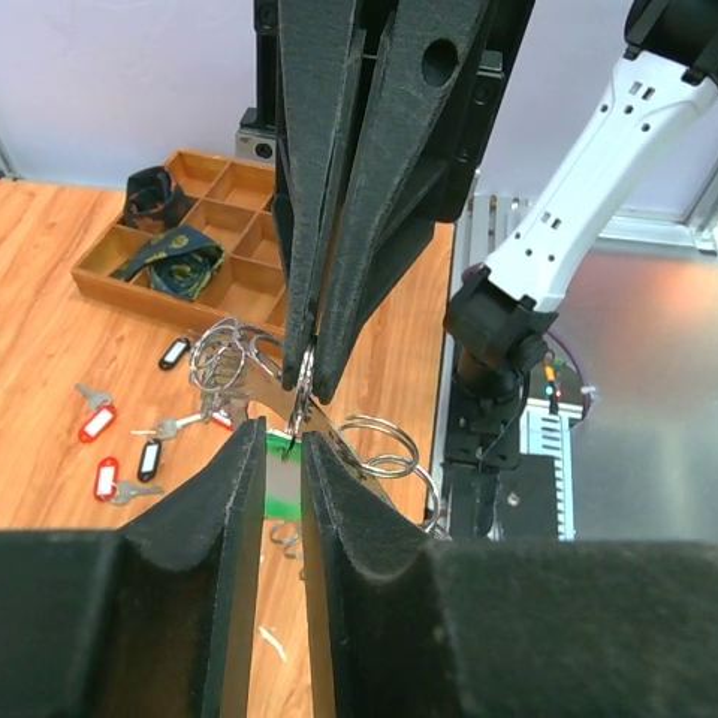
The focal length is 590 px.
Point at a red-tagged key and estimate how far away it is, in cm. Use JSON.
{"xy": [103, 418], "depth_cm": 62.4}
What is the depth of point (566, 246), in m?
0.461
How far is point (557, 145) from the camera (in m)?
0.725
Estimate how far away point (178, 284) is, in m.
0.673
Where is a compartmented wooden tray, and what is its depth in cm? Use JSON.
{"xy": [231, 190], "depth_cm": 82.5}
